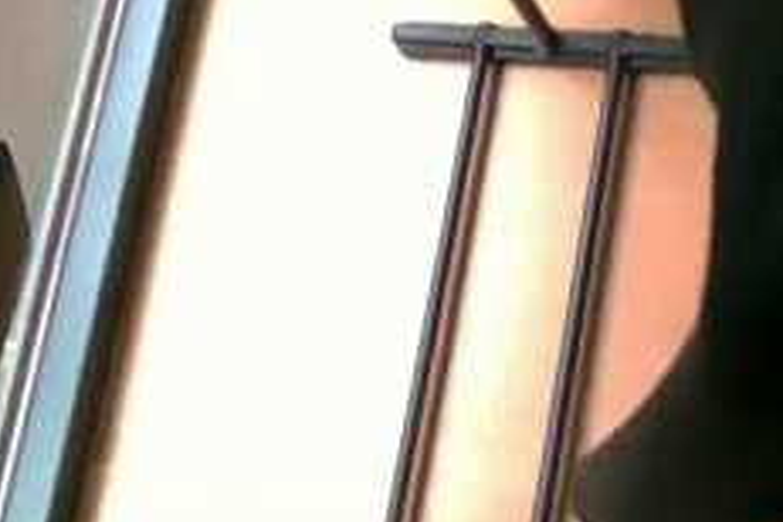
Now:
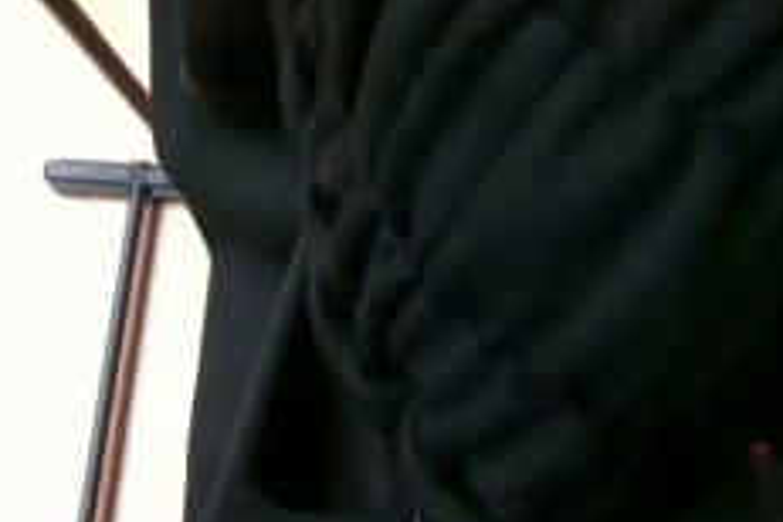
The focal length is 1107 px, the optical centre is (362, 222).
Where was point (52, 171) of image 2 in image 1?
[399, 32]
